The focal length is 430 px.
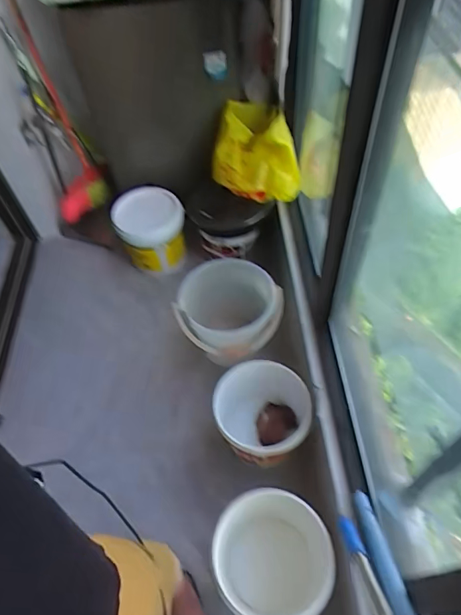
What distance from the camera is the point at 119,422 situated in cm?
152.3

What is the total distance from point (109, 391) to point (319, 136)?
1.16m

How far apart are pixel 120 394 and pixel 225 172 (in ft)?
2.93

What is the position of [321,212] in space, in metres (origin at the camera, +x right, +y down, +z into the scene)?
(0.308, -0.324, 1.473)

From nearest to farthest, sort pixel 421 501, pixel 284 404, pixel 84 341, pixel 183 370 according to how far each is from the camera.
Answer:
pixel 421 501 < pixel 284 404 < pixel 183 370 < pixel 84 341

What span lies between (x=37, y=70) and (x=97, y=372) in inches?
47.08

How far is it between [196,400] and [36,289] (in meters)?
0.86

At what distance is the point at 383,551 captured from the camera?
0.74 meters

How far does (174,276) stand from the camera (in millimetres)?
1624

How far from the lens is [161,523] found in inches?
49.54

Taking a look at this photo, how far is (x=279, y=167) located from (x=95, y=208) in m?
0.79

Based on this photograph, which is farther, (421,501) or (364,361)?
(364,361)

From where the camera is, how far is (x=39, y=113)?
5.754 feet

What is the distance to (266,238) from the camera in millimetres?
1577

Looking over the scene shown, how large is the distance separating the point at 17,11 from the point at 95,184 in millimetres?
645

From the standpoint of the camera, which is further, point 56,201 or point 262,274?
point 56,201

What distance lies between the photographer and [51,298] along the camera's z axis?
174.0 centimetres

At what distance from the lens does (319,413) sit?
1.14 metres

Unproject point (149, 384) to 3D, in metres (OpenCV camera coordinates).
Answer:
(-0.292, 0.276, 1.556)

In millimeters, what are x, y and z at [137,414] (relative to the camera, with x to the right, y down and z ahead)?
(-329, 376, 1526)

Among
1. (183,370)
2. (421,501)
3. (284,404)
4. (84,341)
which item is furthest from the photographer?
(84,341)

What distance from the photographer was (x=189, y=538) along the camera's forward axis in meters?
1.20
